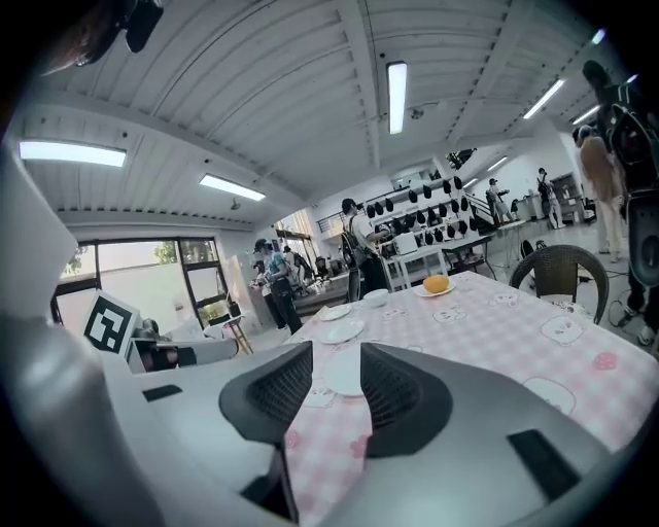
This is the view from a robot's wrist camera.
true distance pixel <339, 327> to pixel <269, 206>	4.04 m
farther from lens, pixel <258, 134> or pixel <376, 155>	Pixel <376, 155>
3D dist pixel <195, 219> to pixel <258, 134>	2.41 m
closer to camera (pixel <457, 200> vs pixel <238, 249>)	Pixel <457, 200>
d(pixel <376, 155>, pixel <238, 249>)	3.99 m
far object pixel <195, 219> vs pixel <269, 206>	Pixel <269, 206>
